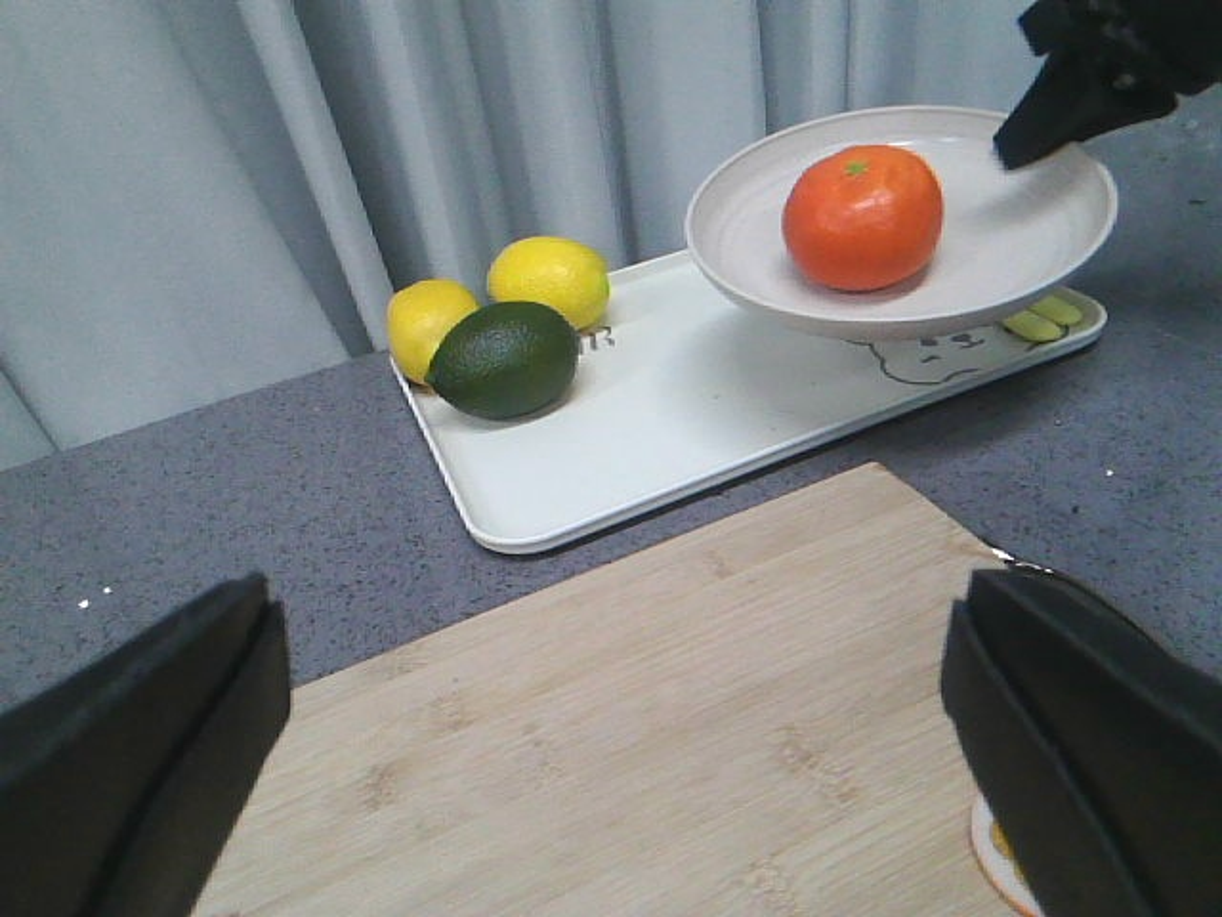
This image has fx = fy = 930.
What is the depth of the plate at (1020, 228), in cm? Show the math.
Real span ≈ 19.3 cm
Opposite edges: (686, 223), (1114, 223)
Apparent span = 1114 − 686 = 428 px
Depth = focal length × real span ÷ apparent span = 930 × 19.3 ÷ 428 = 41.9 cm
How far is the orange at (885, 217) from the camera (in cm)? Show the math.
Real span ≈ 7.2 cm
Opposite edges: (783, 217), (942, 217)
Apparent span = 942 − 783 = 159 px
Depth = focal length × real span ÷ apparent span = 930 × 7.2 ÷ 159 = 42.1 cm
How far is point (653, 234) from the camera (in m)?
0.743
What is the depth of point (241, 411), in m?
0.605
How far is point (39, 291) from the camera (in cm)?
55.7
